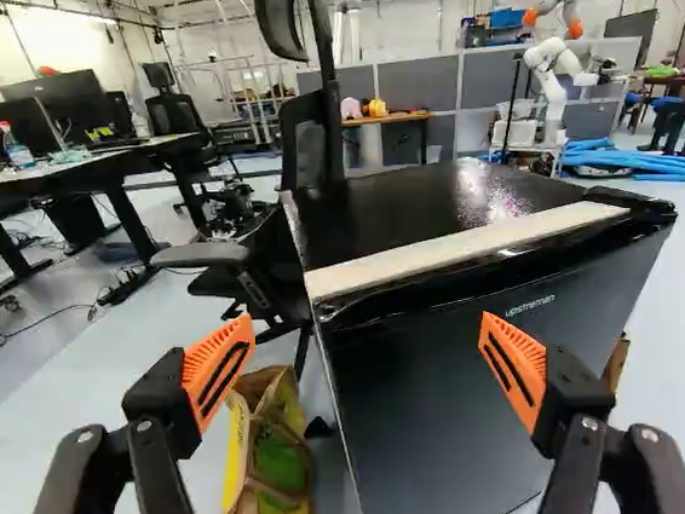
Estimate the distance between the camera and the black fridge at (437, 417).
A. 0.36 m B. 0.23 m
=> A
Does the spot at pixel (464, 263) fall at a range of less than 0.7 m from the camera?
A. Yes B. No
=> A
Is the spot at pixel (56, 169) more than 0.68 m from where the picture was taken?
A. Yes B. No
=> A
